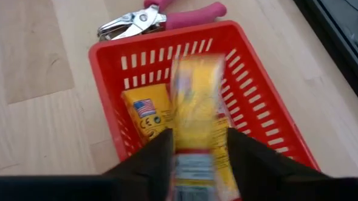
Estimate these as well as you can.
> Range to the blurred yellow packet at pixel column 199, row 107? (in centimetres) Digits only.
11.8
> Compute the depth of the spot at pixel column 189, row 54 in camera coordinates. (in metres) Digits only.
0.156
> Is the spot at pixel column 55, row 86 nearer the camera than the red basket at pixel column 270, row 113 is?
no
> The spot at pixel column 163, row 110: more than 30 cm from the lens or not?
no
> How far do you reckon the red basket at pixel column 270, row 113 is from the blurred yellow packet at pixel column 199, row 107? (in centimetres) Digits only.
5.3
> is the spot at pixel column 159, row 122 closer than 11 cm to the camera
no
